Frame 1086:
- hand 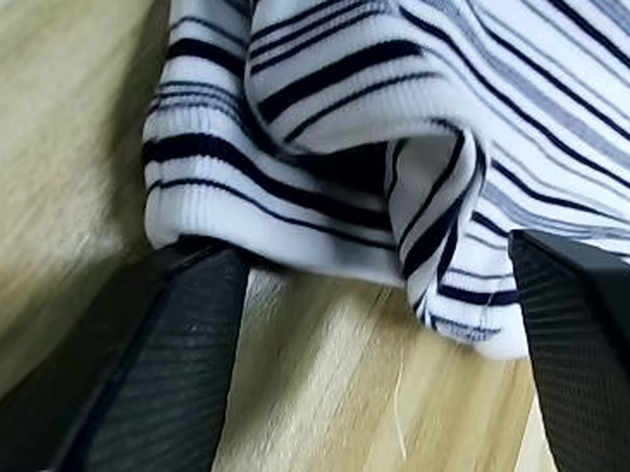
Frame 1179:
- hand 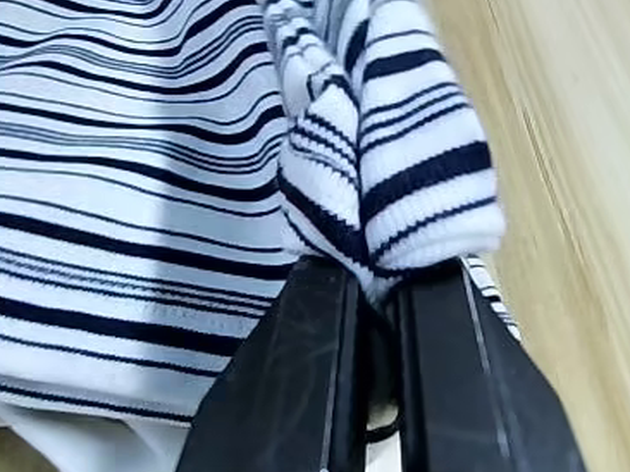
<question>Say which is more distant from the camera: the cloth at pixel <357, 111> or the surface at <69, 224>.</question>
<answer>The surface at <69, 224>.</answer>
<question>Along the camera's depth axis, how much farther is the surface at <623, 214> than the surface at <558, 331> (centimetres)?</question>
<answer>Approx. 3.8 centimeters.</answer>
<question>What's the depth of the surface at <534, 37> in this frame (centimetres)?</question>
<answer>Approx. 26.1 centimeters.</answer>
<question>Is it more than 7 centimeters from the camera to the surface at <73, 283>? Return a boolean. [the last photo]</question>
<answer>True</answer>
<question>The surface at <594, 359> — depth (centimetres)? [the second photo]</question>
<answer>Approx. 16.1 centimeters.</answer>
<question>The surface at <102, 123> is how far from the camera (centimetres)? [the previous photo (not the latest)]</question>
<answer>Approx. 8.9 centimeters.</answer>
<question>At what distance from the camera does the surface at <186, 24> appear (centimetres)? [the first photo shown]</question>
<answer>Approx. 9.3 centimeters.</answer>
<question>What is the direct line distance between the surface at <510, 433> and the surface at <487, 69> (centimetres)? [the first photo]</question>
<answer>Approx. 9.5 centimeters.</answer>
